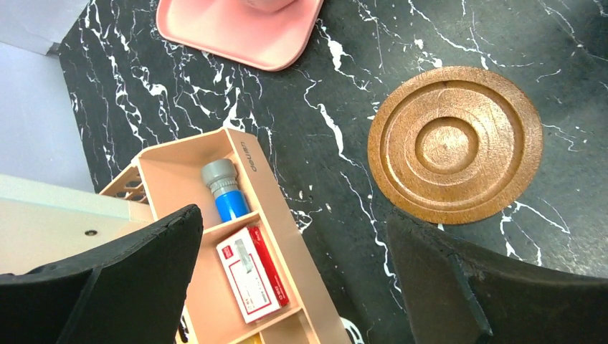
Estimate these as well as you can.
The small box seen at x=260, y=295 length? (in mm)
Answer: 68
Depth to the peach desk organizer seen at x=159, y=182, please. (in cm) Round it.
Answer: 26
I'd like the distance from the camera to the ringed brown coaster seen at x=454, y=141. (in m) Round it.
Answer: 0.21
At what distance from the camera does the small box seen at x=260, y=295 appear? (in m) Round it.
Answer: 0.24
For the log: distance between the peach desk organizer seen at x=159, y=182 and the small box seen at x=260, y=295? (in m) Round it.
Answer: 0.12
